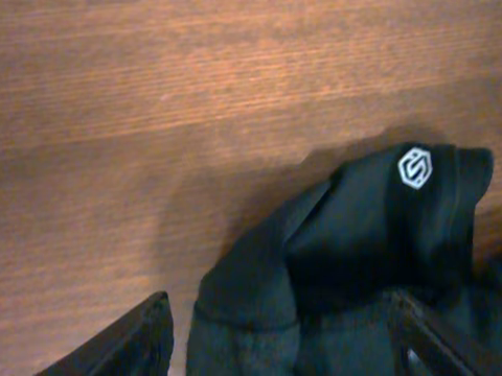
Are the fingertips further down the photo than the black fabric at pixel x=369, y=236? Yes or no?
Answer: Yes
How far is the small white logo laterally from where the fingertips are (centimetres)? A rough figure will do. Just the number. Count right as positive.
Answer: +6
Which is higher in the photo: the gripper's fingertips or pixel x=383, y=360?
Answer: The gripper's fingertips
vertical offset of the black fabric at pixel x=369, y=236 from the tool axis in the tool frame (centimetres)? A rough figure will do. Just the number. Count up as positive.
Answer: -2
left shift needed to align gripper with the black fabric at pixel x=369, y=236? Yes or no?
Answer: No
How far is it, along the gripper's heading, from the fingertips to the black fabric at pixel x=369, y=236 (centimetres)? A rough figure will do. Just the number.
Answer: 7
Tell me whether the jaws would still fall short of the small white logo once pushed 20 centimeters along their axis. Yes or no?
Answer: No
